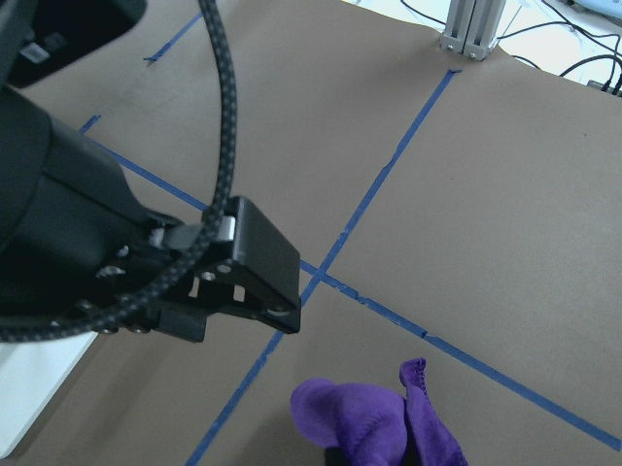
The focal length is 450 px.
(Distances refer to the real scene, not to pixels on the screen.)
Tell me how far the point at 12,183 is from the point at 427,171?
473 mm

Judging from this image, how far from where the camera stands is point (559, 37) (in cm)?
76.4

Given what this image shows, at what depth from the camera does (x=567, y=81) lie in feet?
1.935

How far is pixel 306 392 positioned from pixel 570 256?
32.2 cm

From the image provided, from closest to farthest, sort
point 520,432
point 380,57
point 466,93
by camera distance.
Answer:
point 520,432, point 466,93, point 380,57

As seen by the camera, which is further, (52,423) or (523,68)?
(523,68)

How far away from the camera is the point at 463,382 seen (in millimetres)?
438

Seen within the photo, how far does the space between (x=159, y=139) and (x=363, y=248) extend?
0.320 m

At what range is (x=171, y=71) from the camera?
0.669 metres

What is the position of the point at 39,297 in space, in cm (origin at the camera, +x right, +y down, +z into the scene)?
(-10.3, 2.5, 17.0)

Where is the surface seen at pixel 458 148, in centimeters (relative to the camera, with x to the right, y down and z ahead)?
(18.2, -10.4, 56.0)

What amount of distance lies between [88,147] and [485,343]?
1.340ft

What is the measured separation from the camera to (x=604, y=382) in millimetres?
426

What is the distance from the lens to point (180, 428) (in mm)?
444

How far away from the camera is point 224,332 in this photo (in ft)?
1.585

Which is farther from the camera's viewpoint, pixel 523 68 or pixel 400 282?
pixel 523 68

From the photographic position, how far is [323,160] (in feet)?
1.874

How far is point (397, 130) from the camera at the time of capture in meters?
0.581

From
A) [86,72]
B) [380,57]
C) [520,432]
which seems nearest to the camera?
[520,432]

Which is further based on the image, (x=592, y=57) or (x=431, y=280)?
(x=592, y=57)

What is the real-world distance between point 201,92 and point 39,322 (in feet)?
1.724

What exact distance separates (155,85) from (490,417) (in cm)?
60.4

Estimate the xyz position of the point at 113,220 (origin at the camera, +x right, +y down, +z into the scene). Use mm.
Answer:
(-79, -4, 179)
